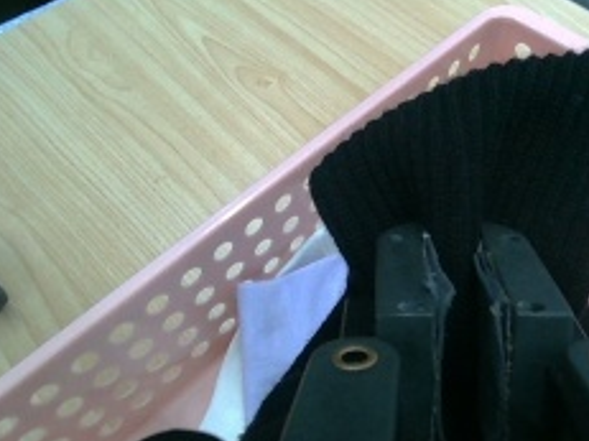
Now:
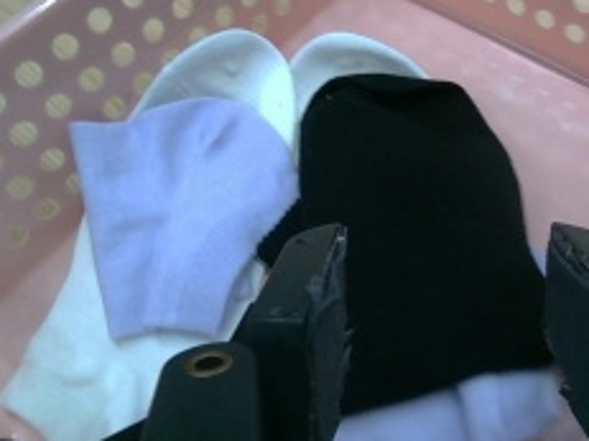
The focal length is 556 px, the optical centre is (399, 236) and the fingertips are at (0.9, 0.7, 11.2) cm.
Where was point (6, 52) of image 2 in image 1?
[211, 237]
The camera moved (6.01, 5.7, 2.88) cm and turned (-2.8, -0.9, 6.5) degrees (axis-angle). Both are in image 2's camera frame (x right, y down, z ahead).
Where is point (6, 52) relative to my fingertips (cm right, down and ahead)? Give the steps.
In image 1: (211, 237)
Lens distortion: small
Corrected for the turn = (211, 237) rotated by (2.8, 0.9, -6.5) degrees = (220, 231)
Parallax in x = 220 - 6 = 214 px
Pixels from centre = 220 - 399 = -179 px
Depth = (focal length × move right - pixels from centre × move ahead) / parallax = (556 × 6.01 - (-179) × 2.88) / 214 = (3341.56 - (-515.52)) / 214 = 3857.08 / 214 = 18.0 cm
Right of the camera ≈ -12.9 cm
Down from the camera ≈ -6.0 cm
Offset = (right, down, depth) - fingertips = (-12.9, -6.0, 18.0) - (0.9, 0.7, 11.2) = (-13.8, -6.7, 6.8) cm
If I closed now, would that point be between the fingertips? no
